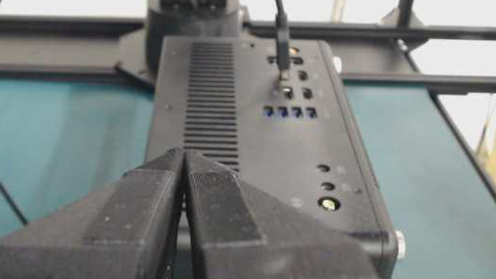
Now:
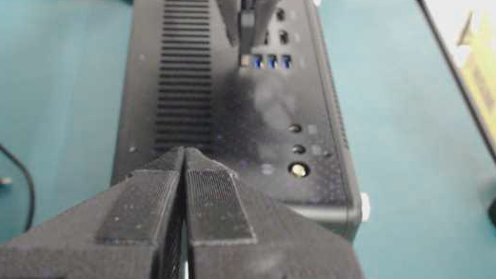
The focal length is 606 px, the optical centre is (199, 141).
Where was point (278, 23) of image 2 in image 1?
[301, 82]
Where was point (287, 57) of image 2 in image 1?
[312, 110]
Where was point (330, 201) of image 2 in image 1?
[364, 233]
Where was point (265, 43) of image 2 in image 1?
[288, 97]
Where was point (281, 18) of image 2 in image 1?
[303, 78]
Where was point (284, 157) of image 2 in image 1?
[313, 193]
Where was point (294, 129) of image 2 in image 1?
[322, 169]
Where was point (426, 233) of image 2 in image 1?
out of view
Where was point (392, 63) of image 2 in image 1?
[413, 155]
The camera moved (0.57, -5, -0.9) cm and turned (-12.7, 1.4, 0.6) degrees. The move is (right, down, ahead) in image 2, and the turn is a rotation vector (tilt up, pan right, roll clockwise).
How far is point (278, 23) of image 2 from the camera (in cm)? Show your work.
Same point in image 1: (301, 82)
Lens distortion: small
With the camera's turn undone = (301, 82) rotated by (12.7, -1.4, -0.6) degrees = (289, -60)
Shift in y = -60 − 23 = -83 px
Pixels from centre = -60 − 141 = -201 px
Depth = (focal length × move down − pixels from centre × move ahead) ÷ shift = (606 × (-5) − (-201) × (-0.9)) ÷ (-83) = (-3030 − 180.9) ÷ (-83) = -3210.9 ÷ (-83) = 38.7 cm
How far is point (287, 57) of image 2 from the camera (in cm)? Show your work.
Same point in image 1: (312, 110)
Lens distortion: small
With the camera's turn undone = (312, 110) rotated by (12.7, -1.4, -0.6) degrees = (300, -29)
Shift in y = -29 − 57 = -86 px
Pixels from centre = -29 − 141 = -170 px
Depth = (focal length × move down − pixels from centre × move ahead) ÷ shift = (606 × (-5) − (-170) × (-0.9)) ÷ (-86) = (-3030 − 153) ÷ (-86) = -3183 ÷ (-86) = 37.0 cm
